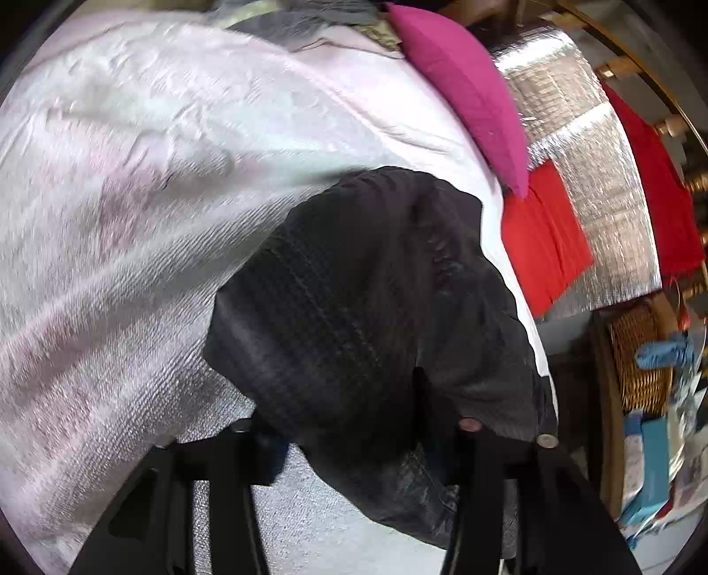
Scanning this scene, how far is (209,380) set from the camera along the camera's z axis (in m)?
0.103

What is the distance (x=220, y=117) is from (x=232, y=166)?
71 millimetres

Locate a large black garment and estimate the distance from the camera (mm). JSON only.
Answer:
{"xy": [363, 310], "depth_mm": 98}

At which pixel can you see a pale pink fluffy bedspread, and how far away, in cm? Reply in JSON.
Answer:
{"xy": [133, 221], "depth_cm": 9.3}

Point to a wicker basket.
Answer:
(644,387)

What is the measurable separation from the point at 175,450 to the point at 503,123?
0.515m

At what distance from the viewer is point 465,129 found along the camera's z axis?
37.9 centimetres

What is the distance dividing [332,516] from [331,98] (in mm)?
413

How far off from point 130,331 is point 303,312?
7.6 centimetres

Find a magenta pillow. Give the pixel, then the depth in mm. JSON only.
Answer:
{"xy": [465, 89], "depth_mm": 305}

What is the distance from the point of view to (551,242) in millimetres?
651

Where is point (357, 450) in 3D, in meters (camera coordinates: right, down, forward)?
(0.002, 0.050, 0.084)

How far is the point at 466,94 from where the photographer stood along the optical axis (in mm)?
312

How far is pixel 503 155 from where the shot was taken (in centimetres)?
35.0

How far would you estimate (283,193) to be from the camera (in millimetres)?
157

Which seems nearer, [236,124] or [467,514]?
[467,514]

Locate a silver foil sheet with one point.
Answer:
(575,133)

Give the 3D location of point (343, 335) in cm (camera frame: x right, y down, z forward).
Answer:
(-0.3, 1.0, 8.7)

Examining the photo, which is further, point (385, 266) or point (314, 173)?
point (314, 173)

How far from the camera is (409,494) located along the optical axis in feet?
0.290

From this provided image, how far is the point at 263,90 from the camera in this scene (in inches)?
7.36

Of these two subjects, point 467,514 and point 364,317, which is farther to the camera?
point 364,317

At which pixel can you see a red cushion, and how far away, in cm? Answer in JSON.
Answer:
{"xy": [544, 248], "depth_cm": 65.2}
